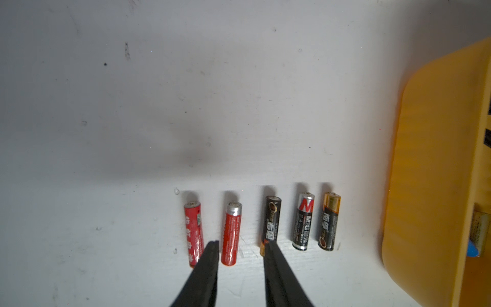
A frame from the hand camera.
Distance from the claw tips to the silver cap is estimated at 0.048 m.
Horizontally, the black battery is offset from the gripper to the right.
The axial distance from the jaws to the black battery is 0.043 m.
